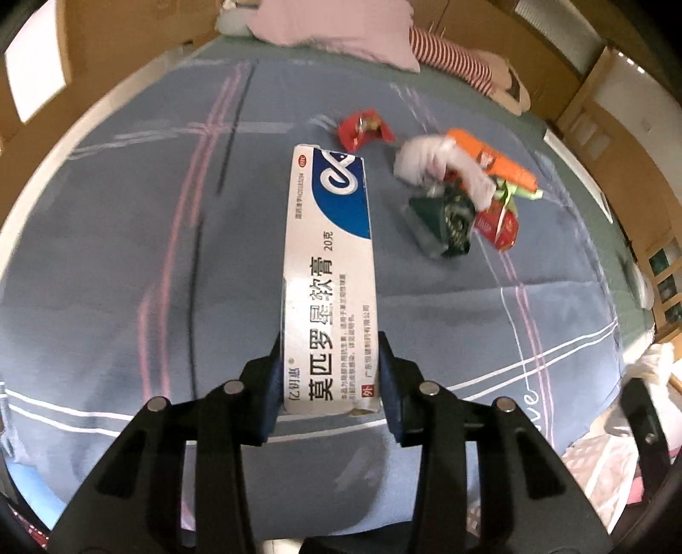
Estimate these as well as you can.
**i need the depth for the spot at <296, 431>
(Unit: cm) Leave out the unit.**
14.3

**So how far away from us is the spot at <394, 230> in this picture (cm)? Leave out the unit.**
23.6

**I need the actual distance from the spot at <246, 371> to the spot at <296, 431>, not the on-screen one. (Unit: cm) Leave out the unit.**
8.4

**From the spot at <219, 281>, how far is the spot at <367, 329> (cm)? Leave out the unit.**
11.9

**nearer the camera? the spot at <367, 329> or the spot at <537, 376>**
spot at <367, 329>

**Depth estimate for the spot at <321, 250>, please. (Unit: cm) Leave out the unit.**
11.6

